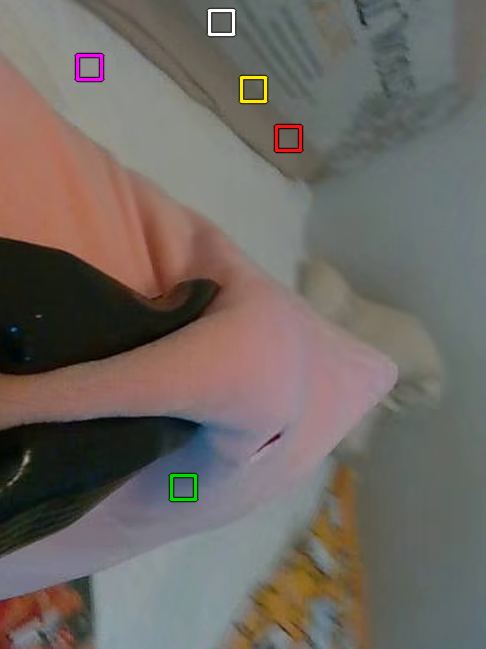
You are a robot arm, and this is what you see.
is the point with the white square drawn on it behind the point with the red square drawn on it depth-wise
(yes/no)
No
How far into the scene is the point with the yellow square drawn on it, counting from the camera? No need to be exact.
33 inches
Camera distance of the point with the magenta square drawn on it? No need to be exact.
20 inches
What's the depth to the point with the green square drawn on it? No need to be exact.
4 inches
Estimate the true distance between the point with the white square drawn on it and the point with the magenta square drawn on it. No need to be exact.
9 inches
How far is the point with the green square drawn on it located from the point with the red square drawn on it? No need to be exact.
40 inches
